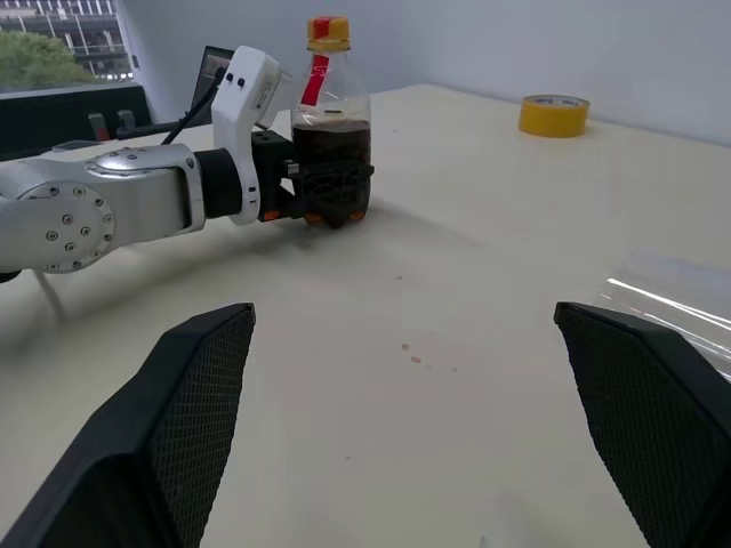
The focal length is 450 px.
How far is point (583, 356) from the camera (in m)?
0.091
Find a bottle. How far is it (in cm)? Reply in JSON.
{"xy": [331, 117], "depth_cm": 33.3}
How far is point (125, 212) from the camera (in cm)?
27.3
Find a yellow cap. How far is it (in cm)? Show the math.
Pixel: (328, 33)
Opposite edges: (308, 34), (348, 34)
Apparent size = 348 - 308 = 40 px
Physical size ≈ 2.8 cm
Depth = focal length × physical size / apparent size = 450 × 2.8 / 40 = 31.5 cm
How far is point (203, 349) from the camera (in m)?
0.075
